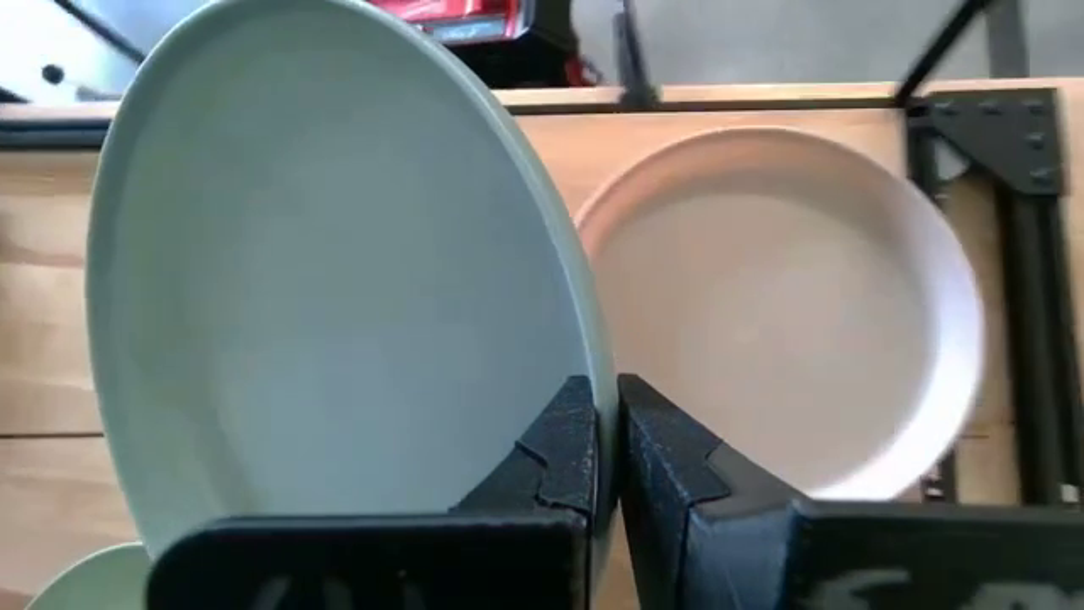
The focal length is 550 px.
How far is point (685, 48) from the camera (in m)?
1.337
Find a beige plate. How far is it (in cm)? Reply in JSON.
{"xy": [796, 305], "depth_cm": 26.5}
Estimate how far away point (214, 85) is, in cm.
14.5
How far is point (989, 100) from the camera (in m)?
0.292
